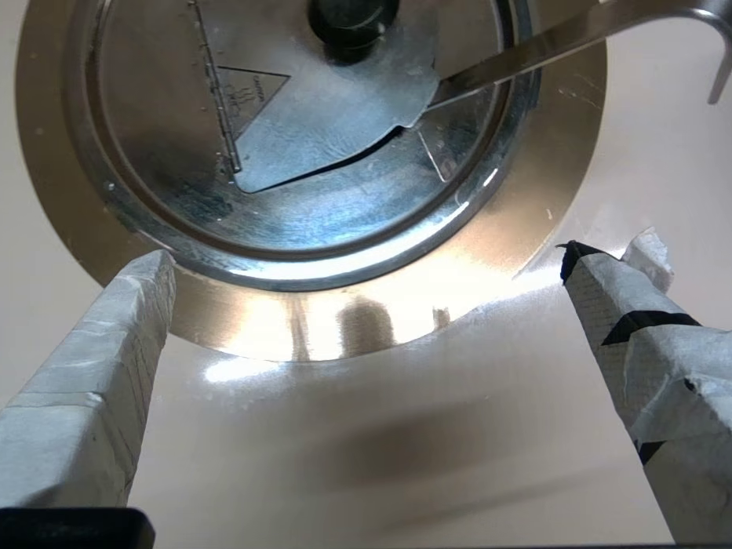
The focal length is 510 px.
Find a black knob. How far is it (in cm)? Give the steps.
Location: (351, 22)
Edge pixels: (311, 26), (387, 26)
Apparent size = 387 − 311 = 76 px
Real size ≈ 3.8 cm
Distance from the camera = focal length × real size / apparent size = 510 × 3.8 / 76 = 25.5 cm
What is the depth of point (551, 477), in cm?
22.8
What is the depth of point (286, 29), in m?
0.259
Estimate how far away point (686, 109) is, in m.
0.240
